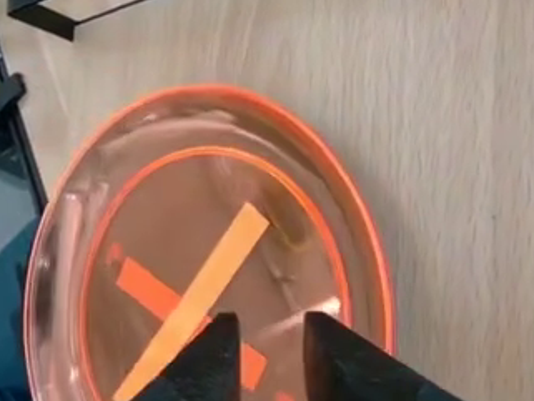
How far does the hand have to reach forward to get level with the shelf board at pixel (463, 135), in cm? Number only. 4.7
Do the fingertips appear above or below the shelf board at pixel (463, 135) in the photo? Below
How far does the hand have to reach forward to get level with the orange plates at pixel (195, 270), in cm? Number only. 7.9
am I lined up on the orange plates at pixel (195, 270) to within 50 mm Yes
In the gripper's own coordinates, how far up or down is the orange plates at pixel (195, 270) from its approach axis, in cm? down: 2.1
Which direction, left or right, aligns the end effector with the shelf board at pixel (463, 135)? right
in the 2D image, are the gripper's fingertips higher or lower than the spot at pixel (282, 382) Higher
